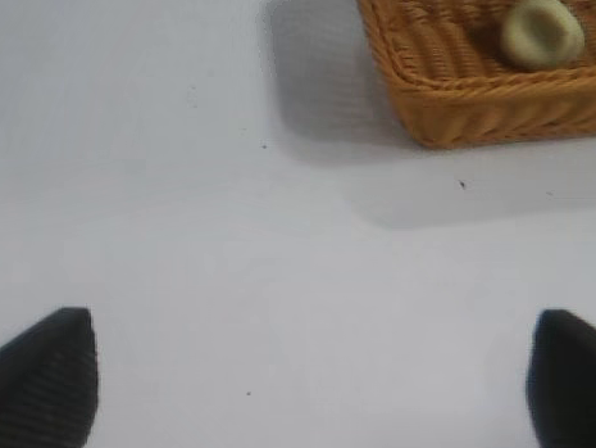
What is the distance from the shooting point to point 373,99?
462mm

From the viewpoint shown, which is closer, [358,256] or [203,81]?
[358,256]

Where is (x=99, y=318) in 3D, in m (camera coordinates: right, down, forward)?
(-0.109, 0.052, 0.370)

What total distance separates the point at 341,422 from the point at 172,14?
0.349 metres

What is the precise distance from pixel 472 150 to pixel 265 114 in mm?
142

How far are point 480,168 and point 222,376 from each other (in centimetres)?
20.7

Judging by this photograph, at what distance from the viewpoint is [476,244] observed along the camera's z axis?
391mm

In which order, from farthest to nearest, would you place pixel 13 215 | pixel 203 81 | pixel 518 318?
pixel 203 81 > pixel 13 215 > pixel 518 318

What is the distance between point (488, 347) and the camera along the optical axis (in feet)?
1.164

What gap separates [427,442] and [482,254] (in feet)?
0.380

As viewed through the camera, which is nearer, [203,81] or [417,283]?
[417,283]

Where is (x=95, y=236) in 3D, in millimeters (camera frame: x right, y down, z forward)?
(-122, 8, 404)

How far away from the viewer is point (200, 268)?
0.388 metres

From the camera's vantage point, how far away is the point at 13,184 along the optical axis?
0.430 metres

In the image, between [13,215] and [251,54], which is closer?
[13,215]

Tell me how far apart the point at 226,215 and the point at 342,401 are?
13.6 cm

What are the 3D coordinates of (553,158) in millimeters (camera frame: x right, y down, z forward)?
(166, -43, 427)

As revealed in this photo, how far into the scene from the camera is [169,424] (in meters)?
0.337

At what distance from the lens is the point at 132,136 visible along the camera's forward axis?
1.478 feet

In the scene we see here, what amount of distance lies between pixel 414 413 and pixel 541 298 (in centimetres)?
10.1

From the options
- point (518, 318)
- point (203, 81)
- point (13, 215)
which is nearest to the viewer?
point (518, 318)

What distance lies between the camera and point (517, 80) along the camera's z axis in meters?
0.361

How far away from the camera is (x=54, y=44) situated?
508 millimetres
